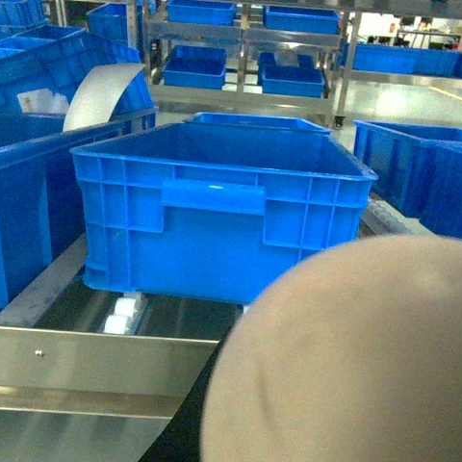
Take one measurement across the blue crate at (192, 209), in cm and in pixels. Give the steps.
Real size ≈ 29.3 cm
Edges: (84, 201), (358, 223)
Size in the image = √((358 - 84)² + (223 - 201)²) = 275 px
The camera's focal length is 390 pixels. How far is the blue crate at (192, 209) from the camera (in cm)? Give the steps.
Distance from the camera = focal length · real size / size in the image = 390 · 29.3 / 275 = 41.6 cm
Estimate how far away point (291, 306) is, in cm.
9.0
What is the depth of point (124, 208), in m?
0.412
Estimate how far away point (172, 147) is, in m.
0.733
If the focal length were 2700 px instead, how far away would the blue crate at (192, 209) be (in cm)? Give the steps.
Distance from the camera = focal length · real size / size in the image = 2700 · 29.3 / 275 = 287.7 cm
